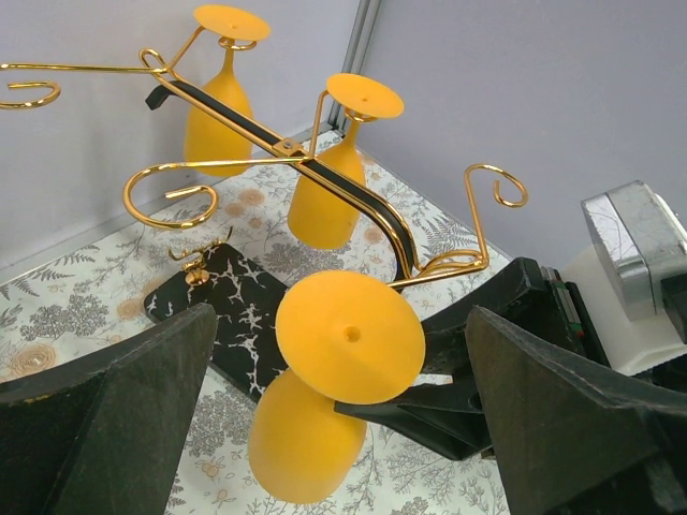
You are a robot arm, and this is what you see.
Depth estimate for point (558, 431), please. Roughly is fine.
9 cm.
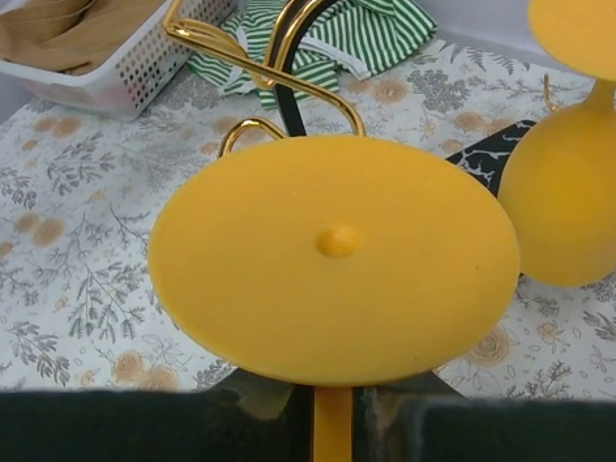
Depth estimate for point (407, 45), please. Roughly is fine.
62 cm.
